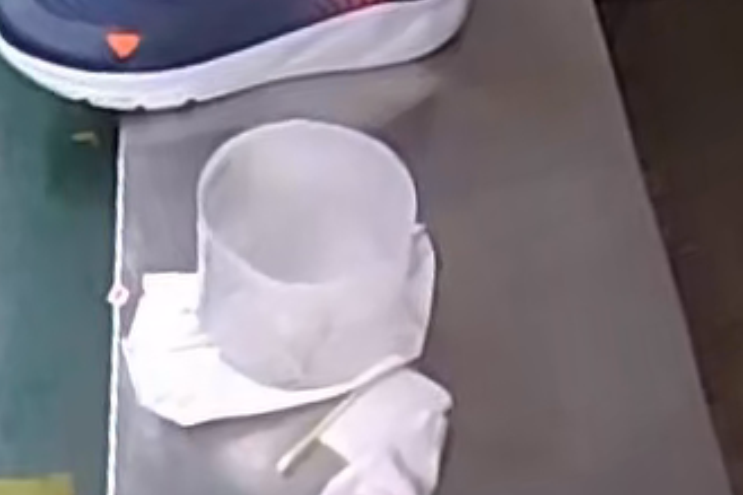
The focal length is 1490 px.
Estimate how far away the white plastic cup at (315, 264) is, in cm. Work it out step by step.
Endpoints: (312, 120), (312, 402)
True span ≈ 12.7 cm
Span in pixels = 402 - 120 = 282 px
Depth = focal length * true span / span in pixels = 1490 * 12.7 / 282 = 67.1 cm
